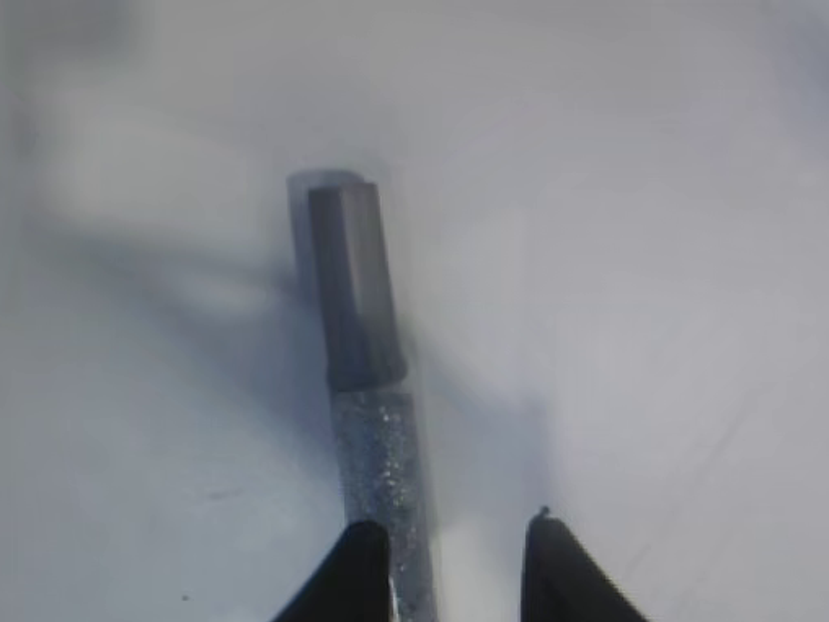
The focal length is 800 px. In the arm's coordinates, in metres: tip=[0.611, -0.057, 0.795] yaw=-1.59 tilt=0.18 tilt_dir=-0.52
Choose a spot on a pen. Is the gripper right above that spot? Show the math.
Pen: at (364, 443)
Spot straight below the gripper: (443, 507)
Offset right in the picture ≈ -0.014 m
Offset up in the picture ≈ 0.014 m
Picture right, in the arm's axes = (cos(yaw), sin(yaw)) = (cos(-1.59), sin(-1.59)) = (-0.019, -1.000)
Picture up, in the arm's axes = (-sin(yaw), cos(yaw)) = (1.000, -0.019)
Move = offset right × picture right + offset up × picture up = -0.014 × (-0.019, -1.000) + 0.014 × (1.000, -0.019) = (0.014, 0.014) m
Goal = tip + move = (0.611, -0.057) + (0.014, 0.014) = (0.625, -0.043) m
Length of the move = √(0.014² + 0.014²) = 0.01980 m
Lined up (within 0.02 m)? 0.01980 < 0.02, so yes
